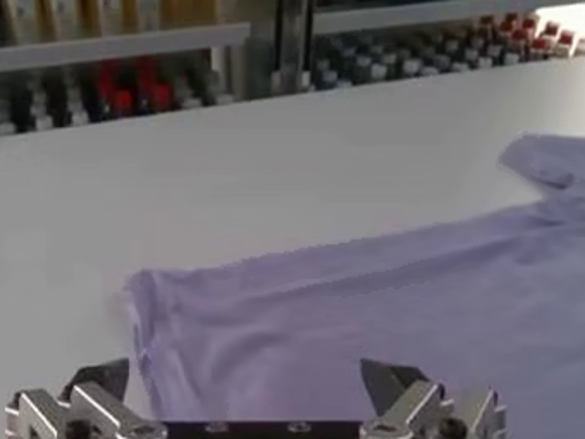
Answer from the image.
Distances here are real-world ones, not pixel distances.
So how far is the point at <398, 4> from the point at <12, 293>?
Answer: about 104.4 cm
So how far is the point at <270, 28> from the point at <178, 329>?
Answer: about 81.5 cm
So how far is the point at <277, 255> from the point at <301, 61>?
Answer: about 72.6 cm
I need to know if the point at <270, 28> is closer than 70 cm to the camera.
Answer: nope
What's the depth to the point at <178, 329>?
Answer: about 32.3 cm
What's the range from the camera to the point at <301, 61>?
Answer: about 104.4 cm
